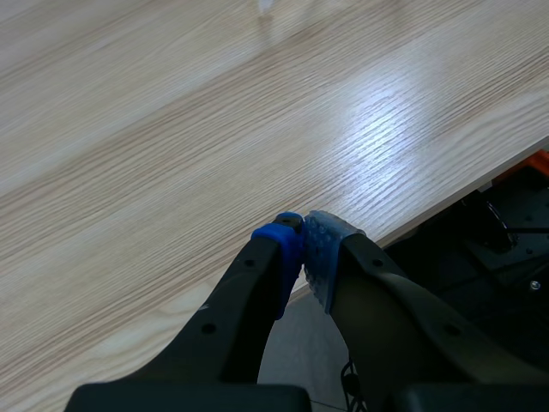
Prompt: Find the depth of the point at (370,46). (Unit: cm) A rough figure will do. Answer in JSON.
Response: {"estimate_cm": 27}

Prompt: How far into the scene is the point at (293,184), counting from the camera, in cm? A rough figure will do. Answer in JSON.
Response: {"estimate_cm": 23}

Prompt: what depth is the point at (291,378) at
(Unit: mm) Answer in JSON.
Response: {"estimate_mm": 857}

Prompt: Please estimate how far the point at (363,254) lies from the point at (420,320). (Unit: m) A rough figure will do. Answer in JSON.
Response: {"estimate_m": 0.03}

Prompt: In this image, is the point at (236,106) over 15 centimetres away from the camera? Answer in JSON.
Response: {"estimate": true}

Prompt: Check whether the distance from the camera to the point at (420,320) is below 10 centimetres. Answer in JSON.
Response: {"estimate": true}

